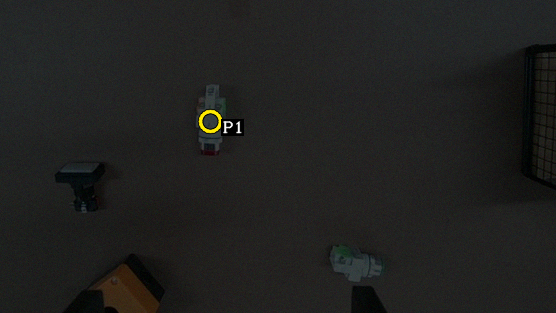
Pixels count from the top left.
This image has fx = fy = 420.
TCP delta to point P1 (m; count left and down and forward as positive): 0.044, -0.055, 0.320
